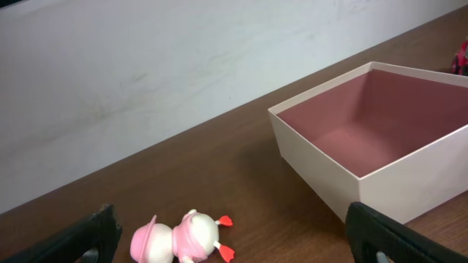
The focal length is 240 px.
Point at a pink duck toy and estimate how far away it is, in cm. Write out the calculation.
Location: (189, 242)
Endpoints: (133, 237), (217, 235)
Size in pixels = sqrt((217 - 133)^2 + (237 - 235)^2) = 84 px
True size ≈ 10.1 cm
Distance from the camera = focal length * true size / size in pixels = 240 * 10.1 / 84 = 28.9 cm
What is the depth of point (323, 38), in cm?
64.4
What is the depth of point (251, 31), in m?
0.583
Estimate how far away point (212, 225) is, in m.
0.286
